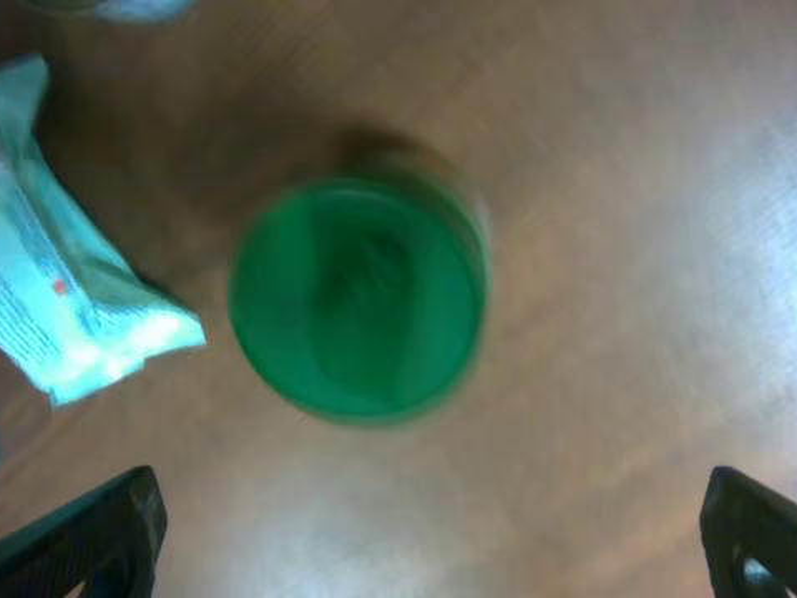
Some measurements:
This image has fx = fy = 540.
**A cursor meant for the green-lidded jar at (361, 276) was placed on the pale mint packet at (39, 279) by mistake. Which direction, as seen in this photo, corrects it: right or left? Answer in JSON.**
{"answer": "right"}

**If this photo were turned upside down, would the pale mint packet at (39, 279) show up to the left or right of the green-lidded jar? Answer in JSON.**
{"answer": "right"}

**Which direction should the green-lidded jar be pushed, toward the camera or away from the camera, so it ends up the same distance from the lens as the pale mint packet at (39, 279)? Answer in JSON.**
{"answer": "away from the camera"}

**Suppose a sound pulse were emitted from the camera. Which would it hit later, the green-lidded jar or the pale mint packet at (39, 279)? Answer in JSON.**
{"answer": "the pale mint packet"}

